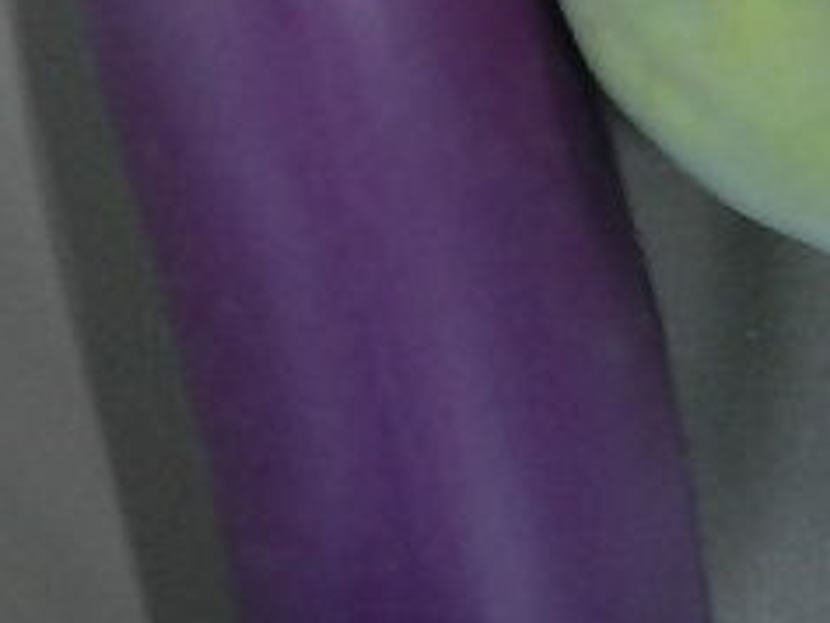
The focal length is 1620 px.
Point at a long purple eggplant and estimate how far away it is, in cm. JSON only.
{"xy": [376, 194], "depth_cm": 12.5}
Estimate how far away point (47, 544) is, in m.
0.160
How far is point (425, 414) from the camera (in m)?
0.126
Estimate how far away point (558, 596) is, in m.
0.127
